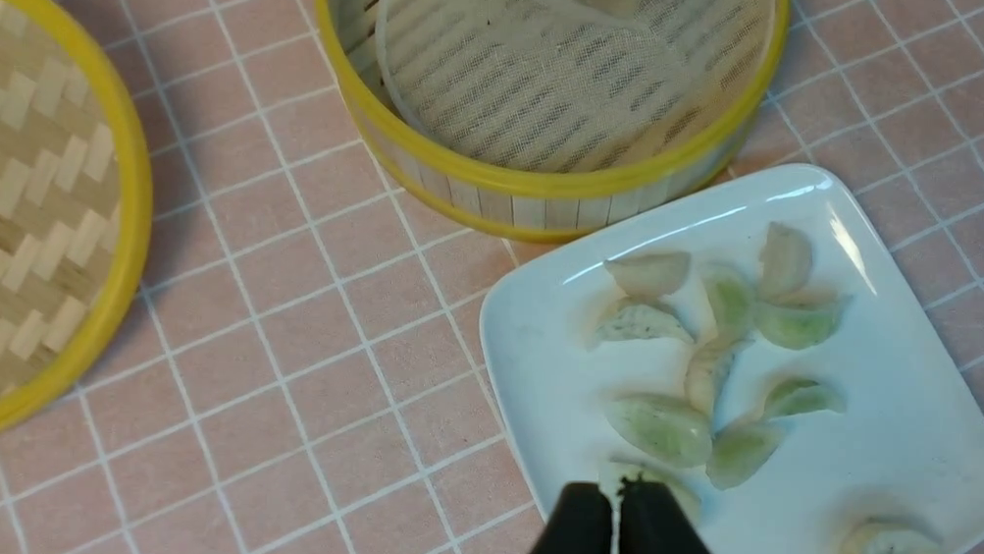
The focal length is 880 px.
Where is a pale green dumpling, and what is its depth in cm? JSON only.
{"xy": [661, 426], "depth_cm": 46.7}
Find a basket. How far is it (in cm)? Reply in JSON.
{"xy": [60, 195], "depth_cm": 46.4}
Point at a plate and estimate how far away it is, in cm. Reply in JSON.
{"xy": [897, 459], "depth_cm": 48.1}
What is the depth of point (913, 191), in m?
0.541
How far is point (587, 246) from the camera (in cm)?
50.0
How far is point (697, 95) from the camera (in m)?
0.484
